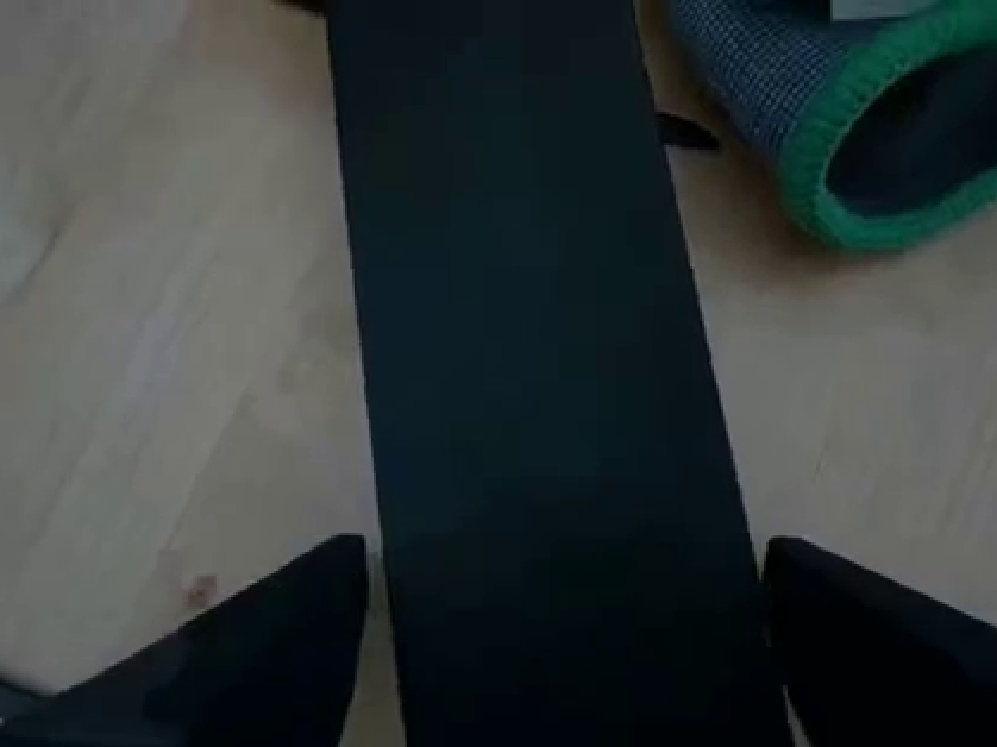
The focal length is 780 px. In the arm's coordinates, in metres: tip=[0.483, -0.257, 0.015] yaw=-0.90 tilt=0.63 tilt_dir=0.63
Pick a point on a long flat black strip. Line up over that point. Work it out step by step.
Long flat black strip: pixel (531, 429)
Going straight down, the gripper lands at: (562, 561)
Gap right in the picture ~ -0.006 m
Gap up in the picture ~ 0.017 m
Picture right, in the arm's axes = (cos(yaw), sin(yaw)) = (cos(-0.90), sin(-0.90)) = (0.622, -0.783)
Picture up, in the arm's axes = (-sin(yaw), cos(yaw)) = (0.783, 0.622)
Move = gap right * picture right + gap up * picture up = -0.006 * (0.622, -0.783) + 0.017 * (0.783, 0.622) = (0.010, 0.015) m
Goal = tip + move = (0.483, -0.257) + (0.010, 0.015) = (0.493, -0.242) m
Distance to move = sqrt(0.010**2 + 0.015**2) = 0.018 m
Already lined up (within 0.02 m)? 0.018 < 0.02, so yes
